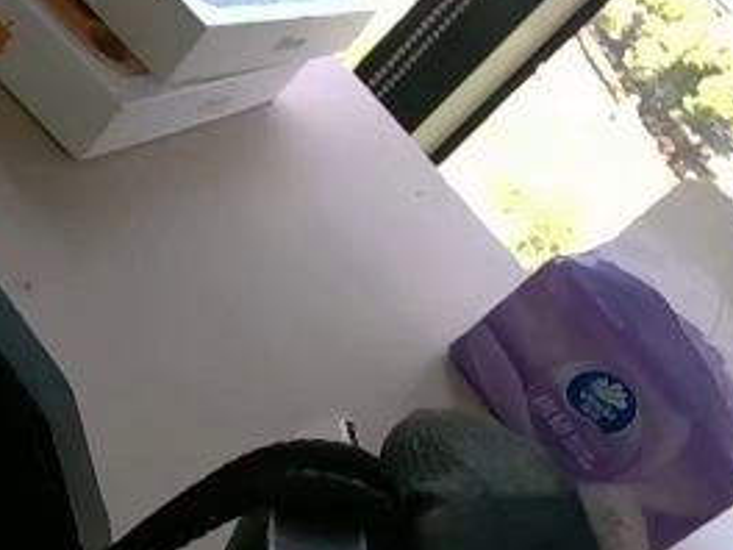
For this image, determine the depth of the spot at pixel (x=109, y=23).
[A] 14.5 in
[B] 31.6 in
A
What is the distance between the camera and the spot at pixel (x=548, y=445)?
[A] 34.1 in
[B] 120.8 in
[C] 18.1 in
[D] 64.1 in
C
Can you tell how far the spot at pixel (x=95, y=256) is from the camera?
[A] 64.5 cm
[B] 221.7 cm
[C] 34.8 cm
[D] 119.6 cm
C
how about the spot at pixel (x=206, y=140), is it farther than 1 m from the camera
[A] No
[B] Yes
A
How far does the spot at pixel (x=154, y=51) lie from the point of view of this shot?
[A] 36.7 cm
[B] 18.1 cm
A
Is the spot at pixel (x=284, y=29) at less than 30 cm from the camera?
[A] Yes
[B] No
B
